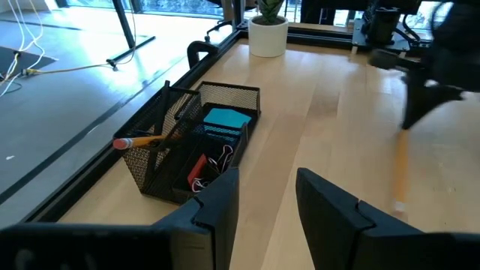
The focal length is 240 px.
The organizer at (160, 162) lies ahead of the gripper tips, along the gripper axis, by eighteen centimetres.
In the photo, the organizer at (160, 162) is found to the left of the gripper.
